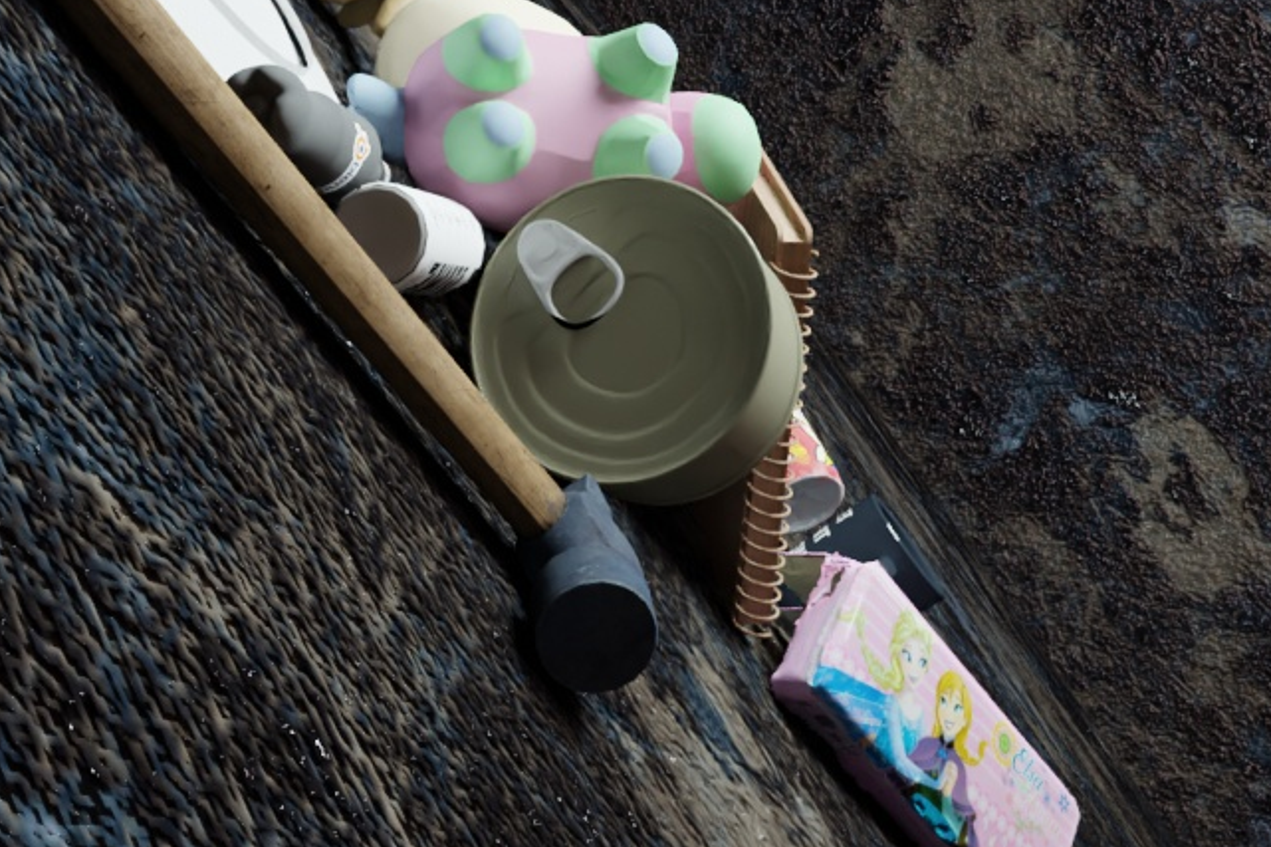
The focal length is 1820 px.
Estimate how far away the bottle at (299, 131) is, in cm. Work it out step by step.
Opposite edges: (265, 65), (365, 185)
Real size ≈ 5.9 cm
Size in the image = √((365 - 265)² + (185 - 65)²) = 156 px
Depth = focal length × real size / size in the image = 1820 × 5.9 / 156 = 68.8 cm
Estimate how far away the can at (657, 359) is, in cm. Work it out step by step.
Opposite edges: (469, 344), (804, 344)
Real size ≈ 14.0 cm
Size in the image = 804 - 469 = 335 px
Depth = focal length × real size / size in the image = 1820 × 14.0 / 335 = 76.1 cm
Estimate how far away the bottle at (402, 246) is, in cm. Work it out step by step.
Opposite edges: (340, 222), (479, 223)
Real size ≈ 5.6 cm
Size in the image = √((479 - 340)² + (223 - 222)²) = 139 px
Depth = focal length × real size / size in the image = 1820 × 5.6 / 139 = 73.3 cm
